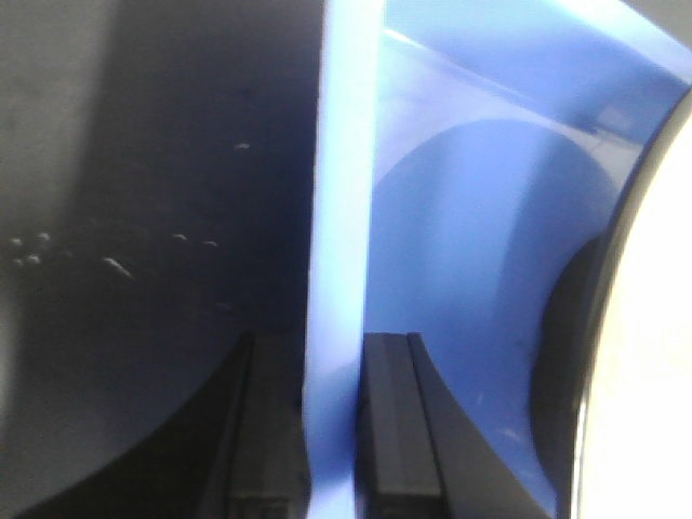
<question>farther from camera: point (497, 249) or point (562, 420)? Tell me briefly.</question>
<answer>That would be point (497, 249).</answer>
<question>farther from camera: point (453, 302) or point (148, 248)? Tell me briefly.</question>
<answer>That would be point (453, 302).</answer>
<question>farther from camera: point (481, 340) or point (594, 394)? Tell me briefly.</question>
<answer>That would be point (481, 340).</answer>
<question>What depth does the camera see point (460, 194) at? Tell me briefly.</question>
<answer>That's 0.196 m.</answer>
<question>Let me check the distance from point (481, 340) to point (562, 420). Tell me briefly.</question>
<answer>Around 0.085 m, point to point.</answer>
<question>How far does point (460, 194) sit from point (148, 248)? Tell me briefly.</question>
<answer>approx 0.110 m</answer>
